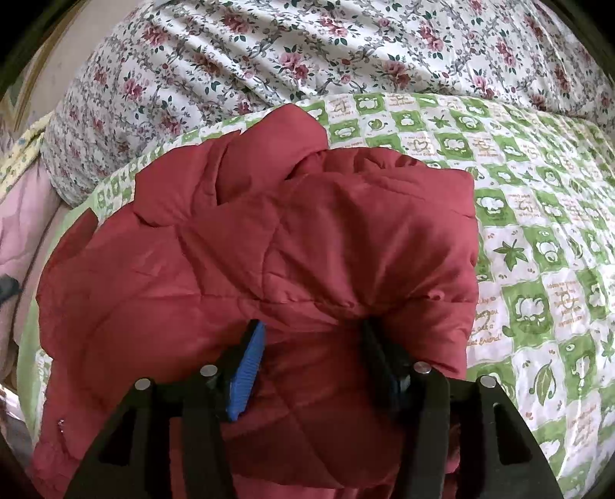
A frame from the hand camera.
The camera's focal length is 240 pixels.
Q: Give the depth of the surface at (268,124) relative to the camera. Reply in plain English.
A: The surface at (268,124) appears at a camera distance of 7.8 inches.
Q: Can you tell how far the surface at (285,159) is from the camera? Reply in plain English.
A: The estimated depth of the surface at (285,159) from the camera is 7.9 inches.
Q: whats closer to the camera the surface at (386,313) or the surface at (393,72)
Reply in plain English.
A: Between the surface at (386,313) and the surface at (393,72), the one that comes first in depth is the surface at (386,313).
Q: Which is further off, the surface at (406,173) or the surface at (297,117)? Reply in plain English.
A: For the surface at (406,173) versus the surface at (297,117), the deeper object is the surface at (297,117).
